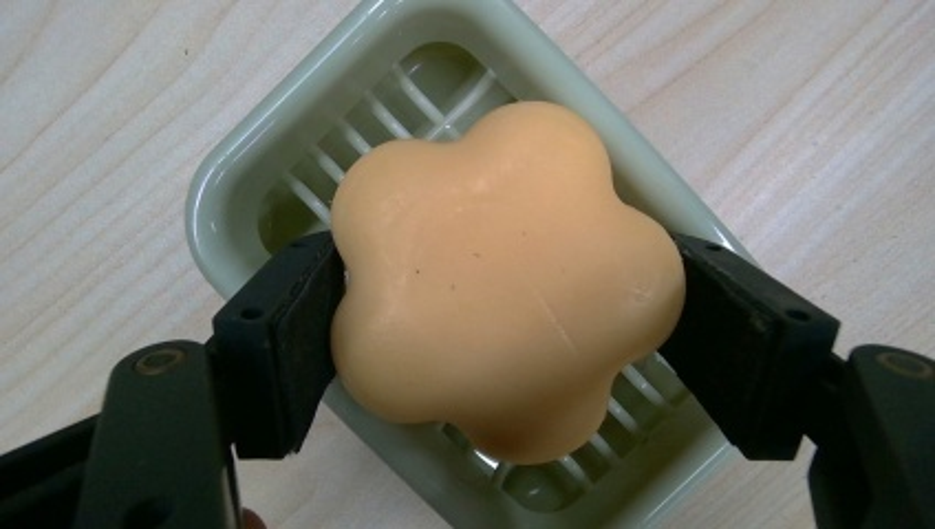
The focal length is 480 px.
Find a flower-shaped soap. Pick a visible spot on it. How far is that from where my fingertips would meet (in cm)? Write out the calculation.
Where the fingertips would meet: pixel (510, 273), depth ~ 11.2 cm
Flower-shaped soap: pixel (517, 276), depth ~ 7.7 cm
Forward = object depth - fingertip depth = 7.7 - 11.2 = -3.5 cm
Right of the fingertips ~ -0.2 cm
Down from the fingertips ~ 0.0 cm
Total distance = sqrt(forward**2 + right**2 + down**2) = sqrt((-3.5)**2 + (-0.2)**2 + 0.0**2) = 3.5 cm
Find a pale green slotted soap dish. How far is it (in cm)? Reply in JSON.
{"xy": [424, 60], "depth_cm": 11.8}
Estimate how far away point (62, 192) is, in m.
0.128
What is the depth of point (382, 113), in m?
0.114
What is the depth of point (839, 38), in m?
0.130
